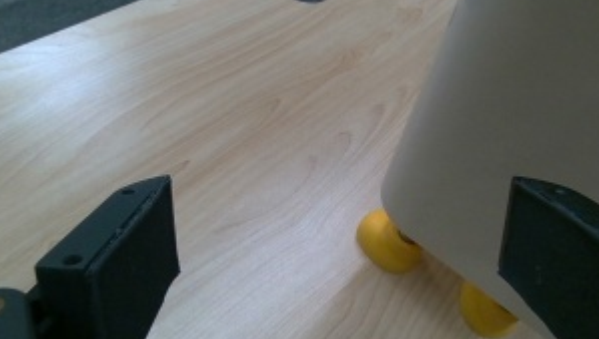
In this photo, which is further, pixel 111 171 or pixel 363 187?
pixel 363 187

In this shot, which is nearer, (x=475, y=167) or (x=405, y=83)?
(x=475, y=167)

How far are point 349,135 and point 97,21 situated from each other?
0.256 metres

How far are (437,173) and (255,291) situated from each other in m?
0.140

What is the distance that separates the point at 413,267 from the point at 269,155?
13.2 centimetres

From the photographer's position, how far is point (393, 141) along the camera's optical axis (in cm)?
36.0

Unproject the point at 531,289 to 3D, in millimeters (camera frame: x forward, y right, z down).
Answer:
(88, 48, 25)

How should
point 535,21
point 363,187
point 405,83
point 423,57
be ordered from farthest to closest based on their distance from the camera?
1. point 423,57
2. point 405,83
3. point 363,187
4. point 535,21

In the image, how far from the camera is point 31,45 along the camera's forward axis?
368 mm

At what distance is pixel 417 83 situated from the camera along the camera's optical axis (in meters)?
0.411

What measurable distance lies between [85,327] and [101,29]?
389 millimetres

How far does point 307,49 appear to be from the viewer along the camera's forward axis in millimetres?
417

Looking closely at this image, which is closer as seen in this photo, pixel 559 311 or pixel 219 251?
pixel 559 311

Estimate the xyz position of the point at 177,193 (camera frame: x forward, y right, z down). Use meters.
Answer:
(0.300, -0.085, 0.017)

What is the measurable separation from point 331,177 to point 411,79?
149 millimetres

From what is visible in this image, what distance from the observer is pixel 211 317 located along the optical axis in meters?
0.253

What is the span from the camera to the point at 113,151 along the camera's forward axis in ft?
1.028

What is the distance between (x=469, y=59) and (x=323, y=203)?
182 millimetres

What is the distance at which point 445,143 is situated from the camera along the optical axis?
17.2 cm

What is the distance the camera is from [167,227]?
0.312ft

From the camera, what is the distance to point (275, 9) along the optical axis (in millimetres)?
449

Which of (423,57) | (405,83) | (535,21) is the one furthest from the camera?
(423,57)

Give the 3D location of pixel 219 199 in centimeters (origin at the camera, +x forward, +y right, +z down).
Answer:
(30.2, -5.6, 2.1)
